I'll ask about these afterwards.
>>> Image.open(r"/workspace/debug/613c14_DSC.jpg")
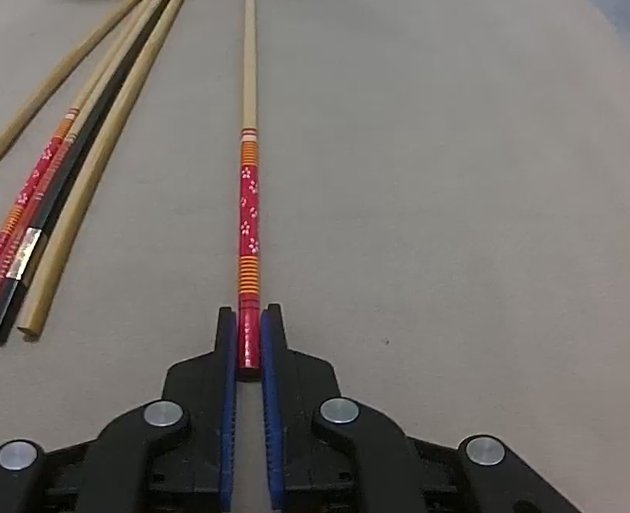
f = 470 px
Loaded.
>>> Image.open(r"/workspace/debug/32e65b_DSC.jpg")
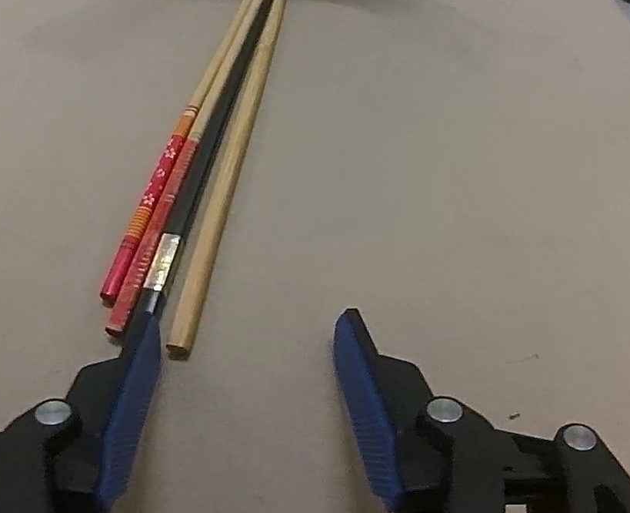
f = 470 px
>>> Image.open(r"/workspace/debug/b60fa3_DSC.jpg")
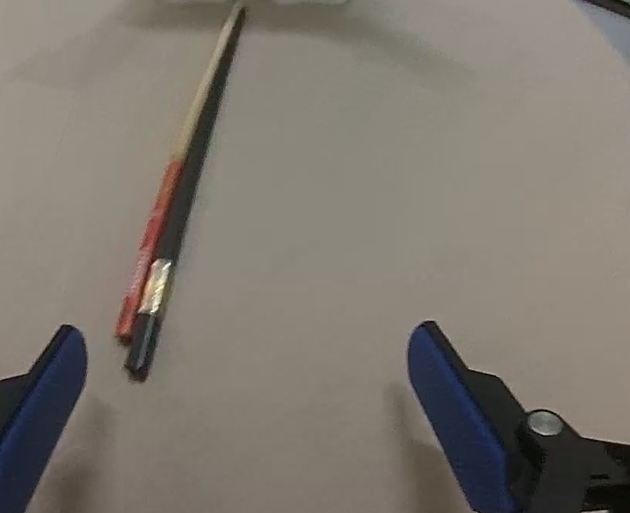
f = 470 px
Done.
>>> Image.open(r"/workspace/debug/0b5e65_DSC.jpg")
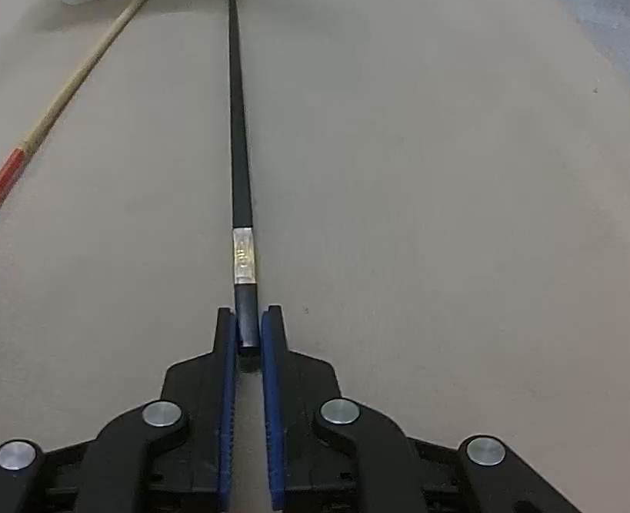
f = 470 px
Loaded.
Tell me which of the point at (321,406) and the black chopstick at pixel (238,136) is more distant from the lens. black chopstick at pixel (238,136)
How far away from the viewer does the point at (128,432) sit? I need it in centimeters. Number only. 7.4
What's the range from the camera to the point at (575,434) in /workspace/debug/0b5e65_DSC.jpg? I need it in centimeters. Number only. 10.9
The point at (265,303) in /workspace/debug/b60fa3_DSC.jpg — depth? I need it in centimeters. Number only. 15.4
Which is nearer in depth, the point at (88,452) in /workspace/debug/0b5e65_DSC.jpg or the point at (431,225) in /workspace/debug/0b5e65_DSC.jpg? point at (88,452) in /workspace/debug/0b5e65_DSC.jpg
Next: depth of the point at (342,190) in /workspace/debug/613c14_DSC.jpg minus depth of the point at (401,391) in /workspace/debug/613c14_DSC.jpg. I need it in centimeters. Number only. 3.7
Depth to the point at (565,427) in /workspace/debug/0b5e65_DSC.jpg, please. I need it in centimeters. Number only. 11.1
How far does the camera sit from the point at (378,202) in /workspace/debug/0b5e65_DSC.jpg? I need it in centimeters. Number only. 15.8
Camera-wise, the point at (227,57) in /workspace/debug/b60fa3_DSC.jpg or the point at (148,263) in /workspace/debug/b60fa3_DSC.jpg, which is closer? point at (148,263) in /workspace/debug/b60fa3_DSC.jpg
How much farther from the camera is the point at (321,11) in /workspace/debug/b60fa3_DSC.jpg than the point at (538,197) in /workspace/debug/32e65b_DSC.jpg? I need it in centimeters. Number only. 11.3
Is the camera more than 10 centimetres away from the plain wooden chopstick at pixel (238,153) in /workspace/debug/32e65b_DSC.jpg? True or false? true
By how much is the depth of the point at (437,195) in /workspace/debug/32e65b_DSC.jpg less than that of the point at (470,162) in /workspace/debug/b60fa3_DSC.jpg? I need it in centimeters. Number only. 3.1
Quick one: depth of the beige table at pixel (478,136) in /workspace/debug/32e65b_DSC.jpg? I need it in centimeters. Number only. 18.3
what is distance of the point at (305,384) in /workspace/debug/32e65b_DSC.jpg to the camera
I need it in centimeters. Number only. 12.6
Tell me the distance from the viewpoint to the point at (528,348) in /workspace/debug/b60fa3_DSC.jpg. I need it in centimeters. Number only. 14.5
